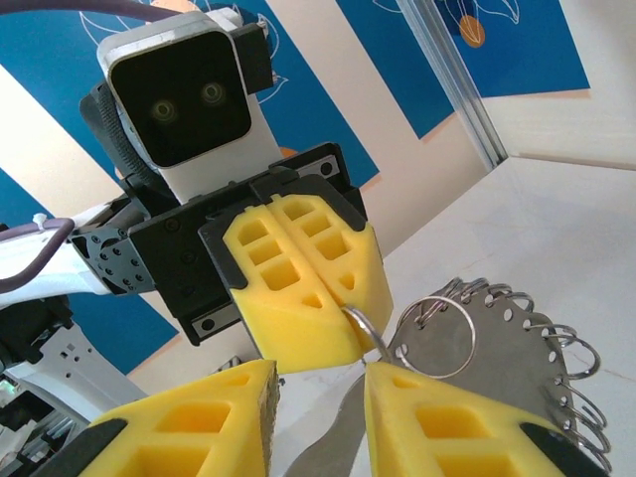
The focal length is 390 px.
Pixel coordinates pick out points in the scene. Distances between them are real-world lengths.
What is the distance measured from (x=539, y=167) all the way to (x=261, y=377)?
0.787 m

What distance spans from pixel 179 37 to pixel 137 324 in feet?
2.525

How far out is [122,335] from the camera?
78.3cm

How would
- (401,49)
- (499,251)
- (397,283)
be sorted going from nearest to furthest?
(499,251) → (397,283) → (401,49)

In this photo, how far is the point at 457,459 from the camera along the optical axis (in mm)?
58

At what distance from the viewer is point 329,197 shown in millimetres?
146

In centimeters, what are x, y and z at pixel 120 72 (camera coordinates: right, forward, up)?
(-6.1, 12.1, 5.2)

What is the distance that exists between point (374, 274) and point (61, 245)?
0.911 ft

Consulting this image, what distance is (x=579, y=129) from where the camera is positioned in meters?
0.626

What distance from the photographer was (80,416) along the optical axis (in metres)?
0.447

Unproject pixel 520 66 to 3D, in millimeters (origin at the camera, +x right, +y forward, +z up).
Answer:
(340, 645, 287)

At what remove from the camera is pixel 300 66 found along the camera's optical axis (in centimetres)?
72.5

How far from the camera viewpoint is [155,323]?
2.599 ft

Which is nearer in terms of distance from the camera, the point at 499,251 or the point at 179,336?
the point at 499,251

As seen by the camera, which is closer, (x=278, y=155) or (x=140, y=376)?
(x=278, y=155)

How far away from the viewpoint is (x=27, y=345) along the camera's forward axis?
397 mm

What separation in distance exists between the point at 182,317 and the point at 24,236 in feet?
0.809
